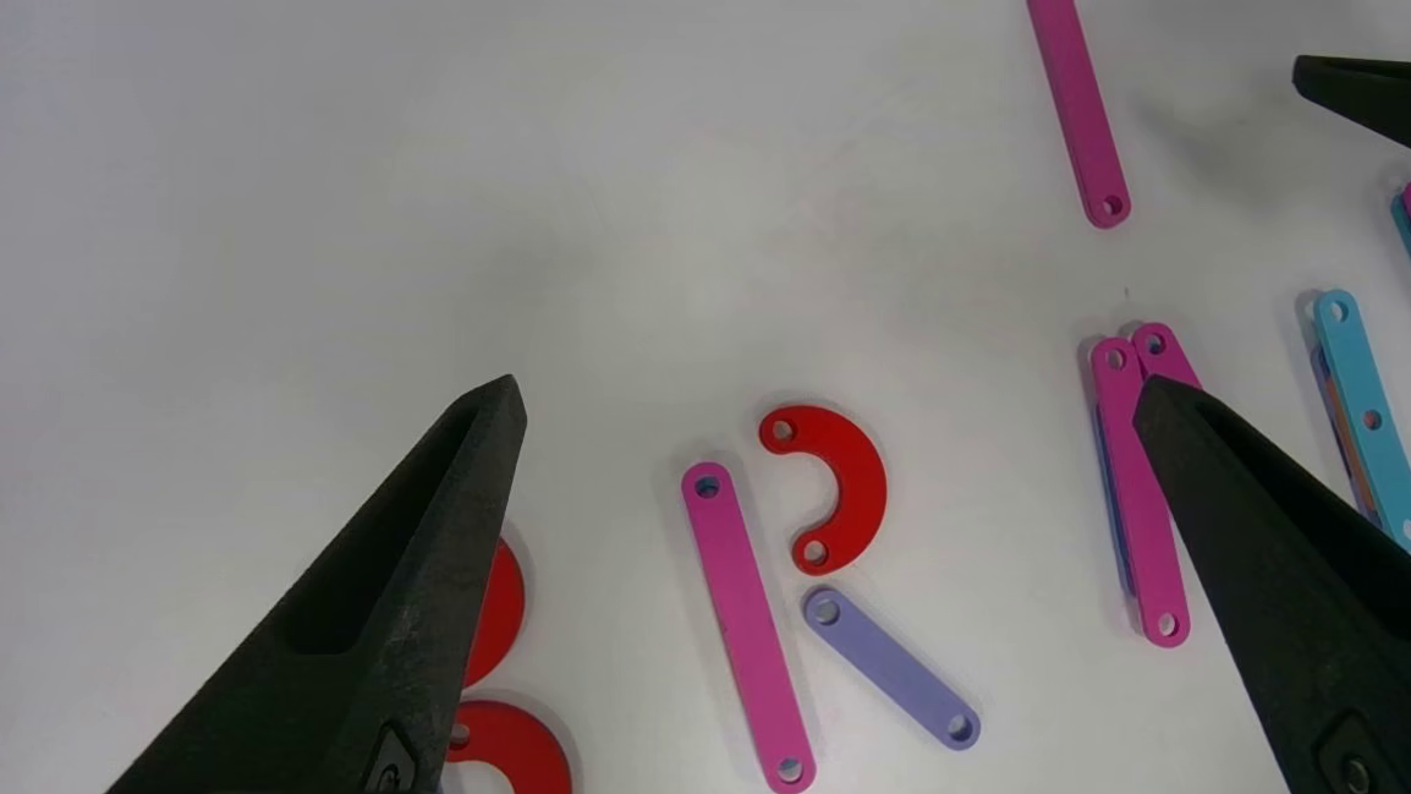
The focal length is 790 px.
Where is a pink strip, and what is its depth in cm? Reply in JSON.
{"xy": [758, 664], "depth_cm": 30.4}
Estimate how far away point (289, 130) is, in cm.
31.6
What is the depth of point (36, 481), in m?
0.291
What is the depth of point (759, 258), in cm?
33.0
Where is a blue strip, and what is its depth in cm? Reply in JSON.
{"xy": [1339, 322], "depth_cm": 35.0}
